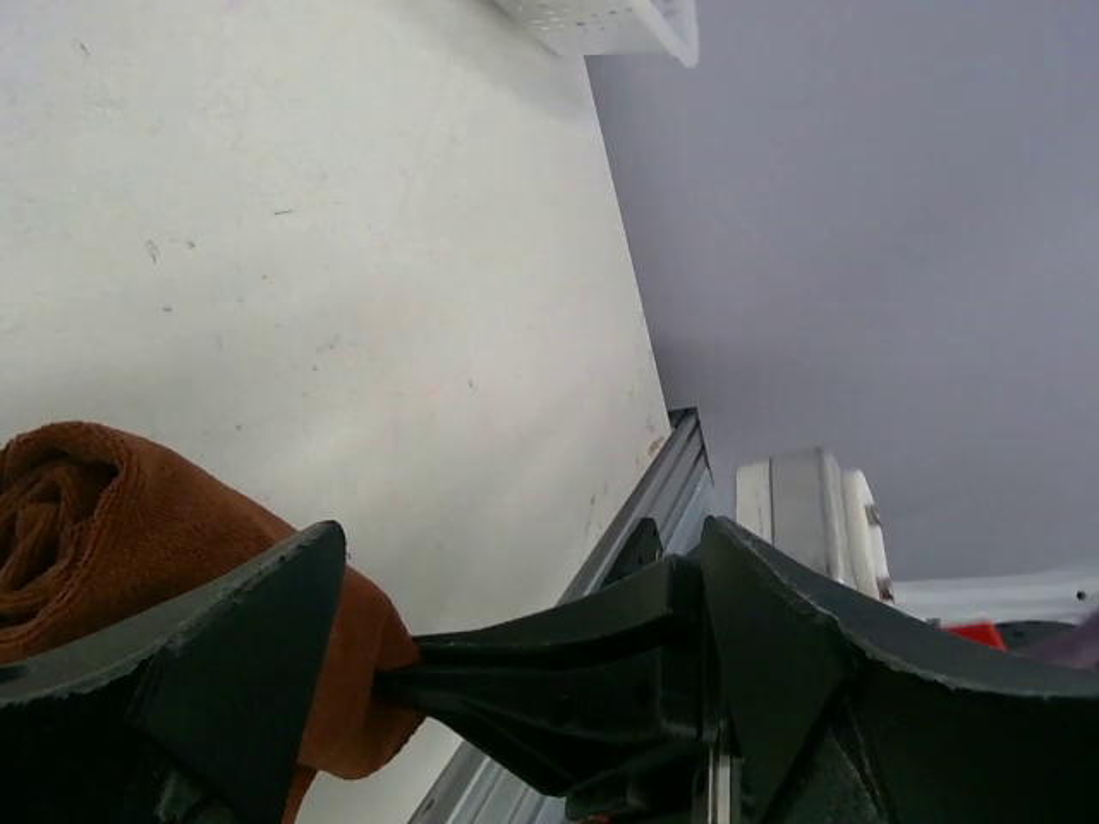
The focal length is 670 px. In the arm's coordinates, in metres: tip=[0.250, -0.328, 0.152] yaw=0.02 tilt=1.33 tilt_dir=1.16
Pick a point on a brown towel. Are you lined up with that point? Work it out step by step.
Brown towel: pixel (115, 524)
Spot straight below the gripper: (153, 543)
Offset right in the image ≈ -0.042 m
Offset up in the image ≈ 0.002 m
Image right, in the arm's axes = (cos(yaw), sin(yaw)) = (cos(0.02), sin(0.02)) = (1.000, 0.020)
Image up, in the arm's axes = (-sin(yaw), cos(yaw)) = (-0.020, 1.000)
Move = offset right × image right + offset up × image up = -0.042 × (1.000, 0.020) + 0.002 × (-0.020, 1.000) = (-0.042, 0.001) m
Target = tip + move = (0.250, -0.328) + (-0.042, 0.001) = (0.208, -0.327) m
Distance to move = √((-0.042)² + 0.001²) = 0.042 m
Lined up (within 0.02 m)? 0.042 ≥ 0.02, so no
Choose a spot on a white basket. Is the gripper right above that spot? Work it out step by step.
White basket: pixel (574, 26)
Spot straight below the gripper: (153, 543)
Offset right in the image ≈ 0.212 m
Offset up in the image ≈ 0.363 m
Image right, in the arm's axes = (cos(yaw), sin(yaw)) = (cos(0.02), sin(0.02)) = (1.000, 0.020)
Image up, in the arm's axes = (-sin(yaw), cos(yaw)) = (-0.020, 1.000)
Move = offset right × image right + offset up × image up = 0.212 × (1.000, 0.020) + 0.363 × (-0.020, 1.000) = (0.205, 0.367) m
Target = tip + move = (0.250, -0.328) + (0.205, 0.367) = (0.455, 0.039) m
Distance to move = √(0.205² + 0.367²) = 0.420 m
Lined up (within 0.02 m)? 0.420 ≥ 0.02, so no
